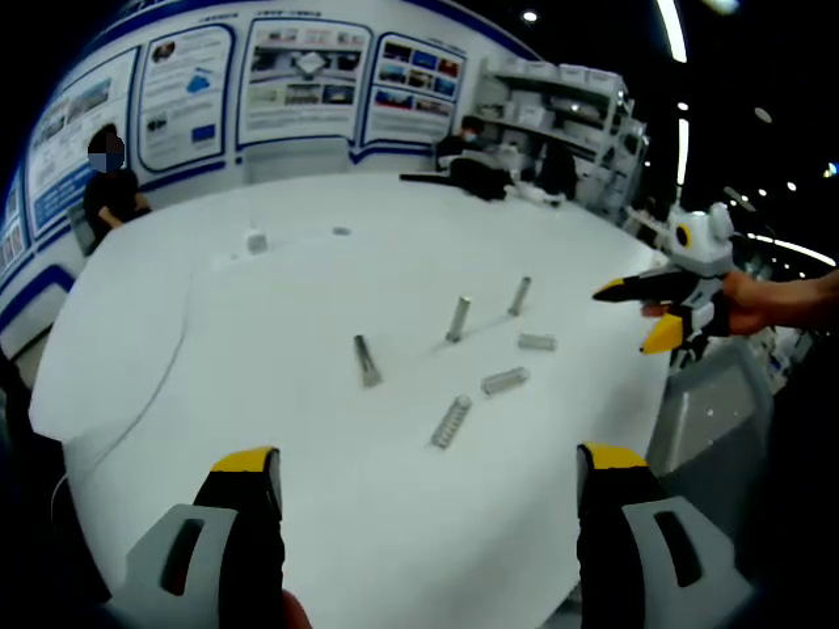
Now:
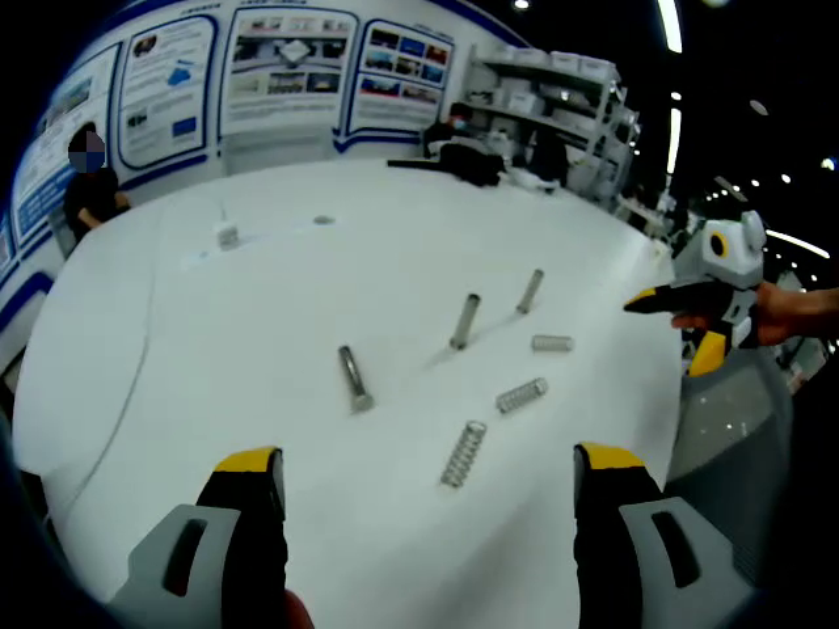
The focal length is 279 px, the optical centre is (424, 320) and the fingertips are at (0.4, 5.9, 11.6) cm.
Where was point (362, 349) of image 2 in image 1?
[373, 338]
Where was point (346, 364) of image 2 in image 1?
[360, 349]
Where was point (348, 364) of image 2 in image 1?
[361, 349]
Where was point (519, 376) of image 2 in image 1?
[504, 366]
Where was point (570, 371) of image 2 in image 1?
[552, 366]
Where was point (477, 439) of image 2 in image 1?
[463, 411]
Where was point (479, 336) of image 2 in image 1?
[472, 332]
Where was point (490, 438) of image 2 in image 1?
[475, 413]
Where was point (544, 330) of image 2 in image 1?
[531, 331]
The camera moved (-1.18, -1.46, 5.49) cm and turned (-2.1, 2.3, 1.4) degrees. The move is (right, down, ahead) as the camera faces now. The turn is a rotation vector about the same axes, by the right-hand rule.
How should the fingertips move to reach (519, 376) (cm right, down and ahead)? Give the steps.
In image 1: (504, 366)
Lens distortion: too large to triangulate
Depth by eye ≈ 25.1 cm
Right of the camera ≈ 9.1 cm
Down from the camera ≈ 5.3 cm
Offset = (right, down, depth) − fingertips = (9.1, 5.3, 25.1) − (0.4, 5.9, 11.6) = (8.7, -0.6, 13.5) cm
Is that point where the fingertips would close? no
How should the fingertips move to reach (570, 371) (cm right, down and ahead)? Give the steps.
In image 1: (552, 366)
Lens distortion: too large to triangulate
Depth by eye ≈ 26.6 cm
Right of the camera ≈ 15.7 cm
Down from the camera ≈ 5.4 cm
Offset = (right, down, depth) − fingertips = (15.7, 5.4, 26.6) − (0.4, 5.9, 11.6) = (15.3, -0.5, 15.0) cm
Is that point where the fingertips would close? no
